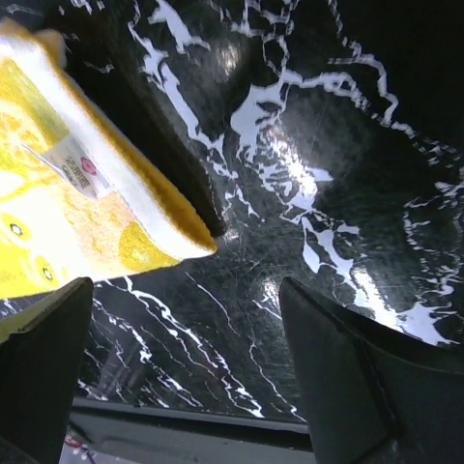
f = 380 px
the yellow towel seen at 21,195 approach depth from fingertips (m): 0.07
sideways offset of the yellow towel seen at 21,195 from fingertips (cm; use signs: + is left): 9
